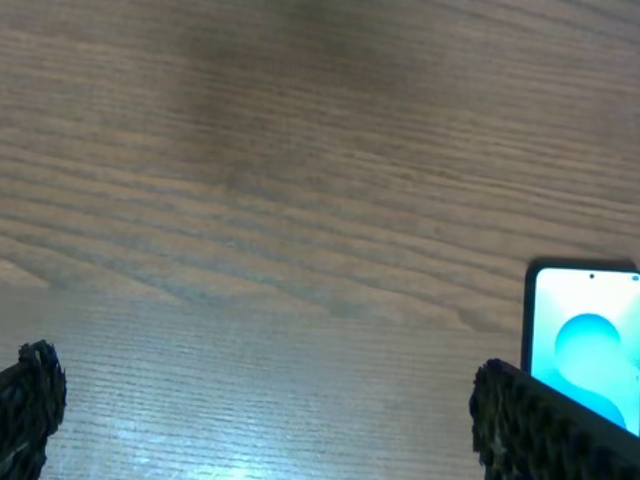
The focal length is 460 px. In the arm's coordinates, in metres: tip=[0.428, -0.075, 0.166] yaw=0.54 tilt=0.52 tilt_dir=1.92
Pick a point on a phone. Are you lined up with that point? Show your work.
Phone: pixel (586, 295)
Spot straight below the gripper: (233, 299)
Error right in the image: about 0.213 m
Error up in the image: about 0.005 m
Image right, in the arm's axes = (cos(yaw), sin(yaw)) = (cos(0.54), sin(0.54)) = (0.858, 0.514)
Image up, in the arm's axes = (-sin(yaw), cos(yaw)) = (-0.514, 0.858)
Move = error right * image right + error up * image up = 0.213 * (0.858, 0.514) + 0.005 * (-0.514, 0.858) = (0.180, 0.114) m
Target = tip + move = (0.428, -0.075) + (0.180, 0.114) = (0.608, 0.039) m
Length of the move = sqrt(0.180^2 + 0.114^2) = 0.213 m
Lined up (within 0.02 m)? 0.213 >= 0.02, so no
